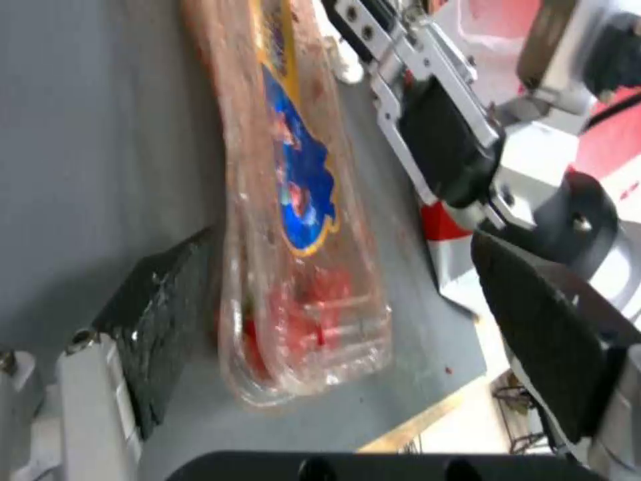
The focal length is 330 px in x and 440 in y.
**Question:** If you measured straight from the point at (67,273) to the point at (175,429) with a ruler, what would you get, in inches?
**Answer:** 2.0 in

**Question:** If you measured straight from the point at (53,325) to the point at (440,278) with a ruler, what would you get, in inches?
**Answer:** 13.2 in

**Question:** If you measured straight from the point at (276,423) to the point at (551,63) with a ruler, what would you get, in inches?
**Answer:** 6.4 in

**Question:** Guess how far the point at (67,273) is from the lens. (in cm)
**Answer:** 9.7 cm

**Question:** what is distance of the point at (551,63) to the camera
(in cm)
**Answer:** 13.5 cm

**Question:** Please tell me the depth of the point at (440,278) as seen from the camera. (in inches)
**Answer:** 13.9 in

